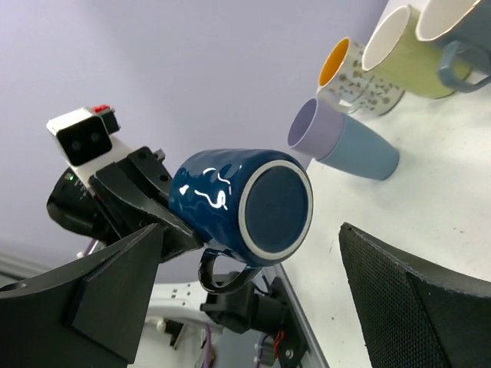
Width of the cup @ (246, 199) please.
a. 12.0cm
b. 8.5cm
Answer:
b
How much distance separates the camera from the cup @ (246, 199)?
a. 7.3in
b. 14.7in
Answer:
a
